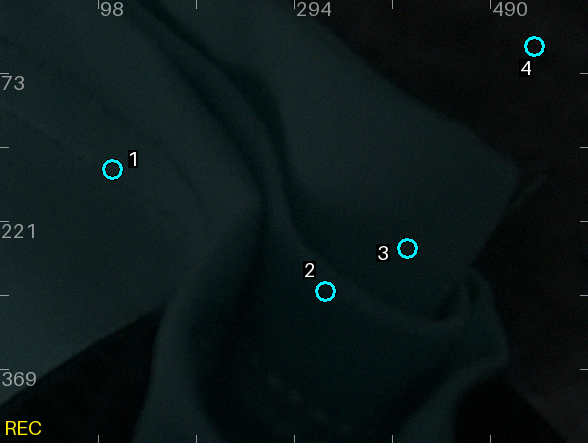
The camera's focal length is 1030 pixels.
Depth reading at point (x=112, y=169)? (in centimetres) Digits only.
13.1

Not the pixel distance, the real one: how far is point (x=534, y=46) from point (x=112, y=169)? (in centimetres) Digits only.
5.4

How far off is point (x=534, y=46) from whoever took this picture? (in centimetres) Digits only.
11.8

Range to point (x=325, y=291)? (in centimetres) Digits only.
11.1

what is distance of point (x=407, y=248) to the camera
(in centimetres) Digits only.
11.2

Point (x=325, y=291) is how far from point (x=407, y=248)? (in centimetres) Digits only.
1.0

